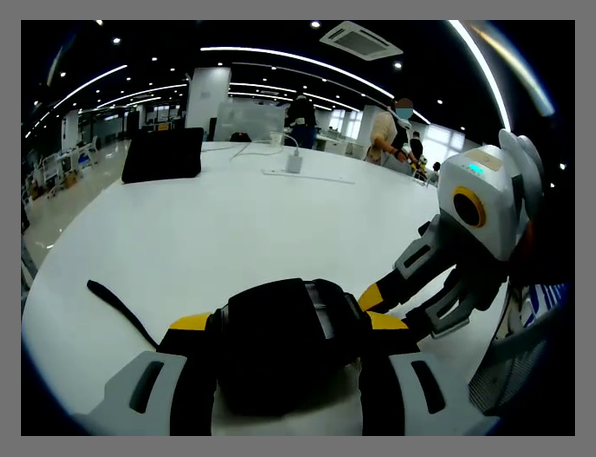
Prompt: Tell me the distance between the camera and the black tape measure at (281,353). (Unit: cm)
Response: 6.1 cm

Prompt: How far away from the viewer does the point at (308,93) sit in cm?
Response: 488.4 cm

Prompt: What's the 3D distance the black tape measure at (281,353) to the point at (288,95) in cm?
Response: 685.2 cm

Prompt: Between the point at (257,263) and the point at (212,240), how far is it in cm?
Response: 7.2 cm

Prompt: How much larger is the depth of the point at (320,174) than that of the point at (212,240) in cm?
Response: 36.1 cm

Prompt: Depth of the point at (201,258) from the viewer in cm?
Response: 19.5 cm

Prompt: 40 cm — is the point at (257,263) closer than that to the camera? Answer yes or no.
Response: Yes

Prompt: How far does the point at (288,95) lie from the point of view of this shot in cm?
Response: 506.3 cm

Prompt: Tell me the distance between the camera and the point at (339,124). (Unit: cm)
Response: 537.8 cm

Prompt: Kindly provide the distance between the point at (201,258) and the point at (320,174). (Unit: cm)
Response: 48.9 cm

